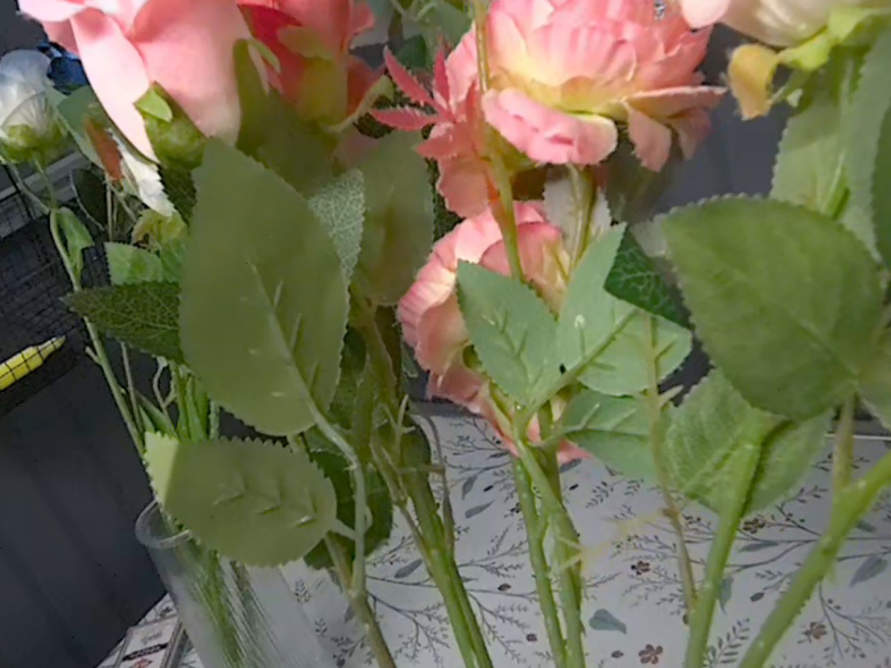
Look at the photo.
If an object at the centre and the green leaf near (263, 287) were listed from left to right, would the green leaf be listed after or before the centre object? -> before
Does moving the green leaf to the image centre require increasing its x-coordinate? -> yes
